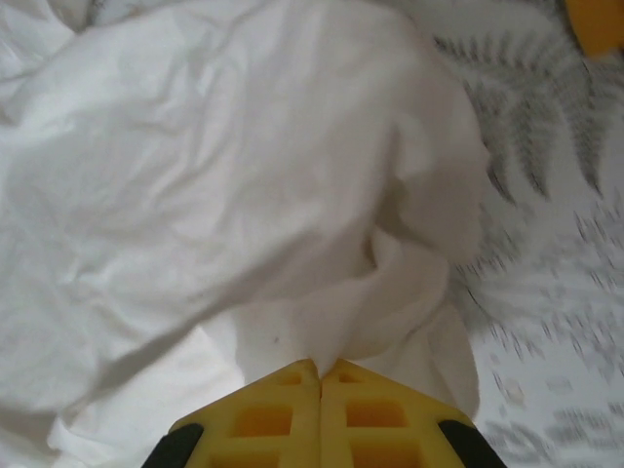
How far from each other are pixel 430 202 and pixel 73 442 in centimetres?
24.2

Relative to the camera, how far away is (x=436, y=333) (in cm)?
14.5

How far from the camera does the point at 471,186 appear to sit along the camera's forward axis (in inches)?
6.30

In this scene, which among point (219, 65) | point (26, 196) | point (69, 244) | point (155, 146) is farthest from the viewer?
point (26, 196)

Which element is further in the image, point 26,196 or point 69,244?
point 26,196

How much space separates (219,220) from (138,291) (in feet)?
0.266

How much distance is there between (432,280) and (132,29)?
0.878ft

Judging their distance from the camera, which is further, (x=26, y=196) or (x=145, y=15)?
(x=26, y=196)

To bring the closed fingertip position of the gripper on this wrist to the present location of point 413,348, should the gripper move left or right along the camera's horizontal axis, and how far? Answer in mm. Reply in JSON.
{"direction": "right", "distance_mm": 33}

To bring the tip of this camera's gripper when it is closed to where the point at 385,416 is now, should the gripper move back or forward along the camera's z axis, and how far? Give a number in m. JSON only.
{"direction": "back", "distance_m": 0.022}

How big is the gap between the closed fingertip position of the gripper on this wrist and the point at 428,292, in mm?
71

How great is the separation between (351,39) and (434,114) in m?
0.053

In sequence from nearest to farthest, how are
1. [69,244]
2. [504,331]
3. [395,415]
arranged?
[395,415], [504,331], [69,244]

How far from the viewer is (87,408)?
0.706 ft

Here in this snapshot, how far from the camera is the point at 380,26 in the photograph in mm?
164

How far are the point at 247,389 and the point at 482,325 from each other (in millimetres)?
122

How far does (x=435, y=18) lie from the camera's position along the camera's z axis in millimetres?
184

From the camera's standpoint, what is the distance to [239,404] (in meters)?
0.070

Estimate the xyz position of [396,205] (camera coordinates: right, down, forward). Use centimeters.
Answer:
(3.4, -1.2, 16.1)

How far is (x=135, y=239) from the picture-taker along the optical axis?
0.258 metres

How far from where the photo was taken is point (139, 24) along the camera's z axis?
0.266 metres

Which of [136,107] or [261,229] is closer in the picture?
[261,229]

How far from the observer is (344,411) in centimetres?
6.8

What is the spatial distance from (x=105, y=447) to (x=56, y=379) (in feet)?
0.313

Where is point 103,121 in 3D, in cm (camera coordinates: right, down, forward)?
(-16.0, -8.5, 28.5)

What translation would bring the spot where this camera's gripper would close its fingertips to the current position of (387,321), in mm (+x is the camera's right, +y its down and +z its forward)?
(23, -6, 36)

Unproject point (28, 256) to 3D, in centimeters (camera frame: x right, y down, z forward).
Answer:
(-23.6, 1.9, 31.0)
